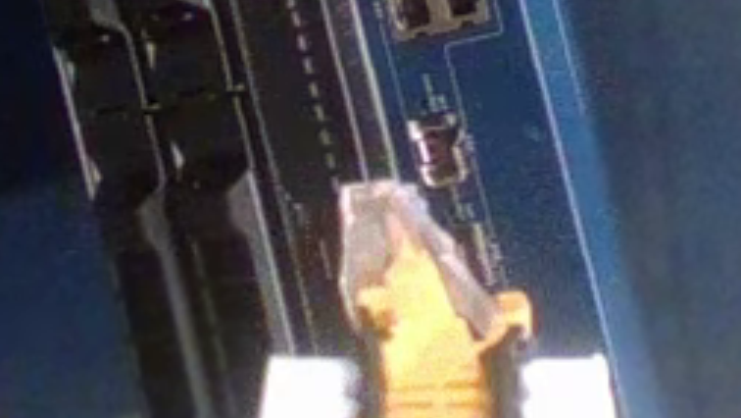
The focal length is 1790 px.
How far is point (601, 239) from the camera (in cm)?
39.6
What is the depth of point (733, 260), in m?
0.442
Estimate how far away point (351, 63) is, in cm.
40.7
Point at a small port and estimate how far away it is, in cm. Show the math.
Location: (436, 136)
Endpoints: (432, 114), (444, 187)
Size in pixels = sqrt((444 - 432)**2 + (187 - 114)**2) = 74 px
Physical size ~ 1.7 cm
Depth = focal length * physical size / size in pixels = 1790 * 1.7 / 74 = 41.1 cm
